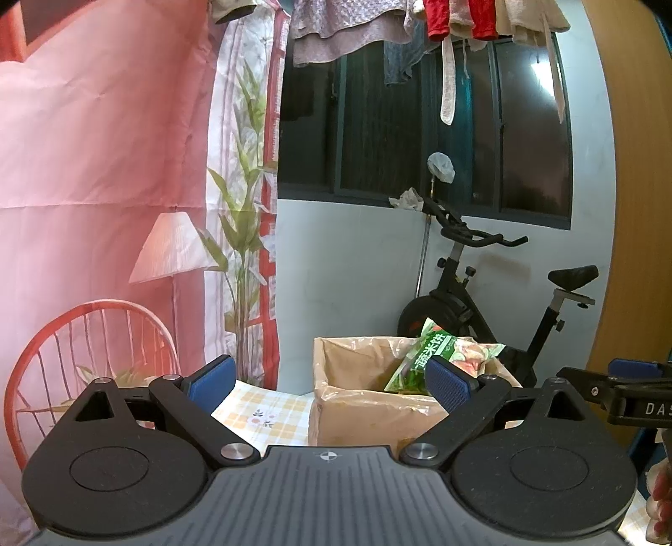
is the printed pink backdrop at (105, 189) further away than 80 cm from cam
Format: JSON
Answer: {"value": false}
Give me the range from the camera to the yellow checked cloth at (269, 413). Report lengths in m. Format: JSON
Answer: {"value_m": 0.641}
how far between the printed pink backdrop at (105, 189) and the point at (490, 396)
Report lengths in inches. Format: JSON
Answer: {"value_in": 19.4}
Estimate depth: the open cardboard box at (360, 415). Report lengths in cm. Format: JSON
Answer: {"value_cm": 35.1}
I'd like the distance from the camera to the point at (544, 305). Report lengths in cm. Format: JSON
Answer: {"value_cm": 127.8}
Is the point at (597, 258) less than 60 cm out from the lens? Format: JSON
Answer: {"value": false}
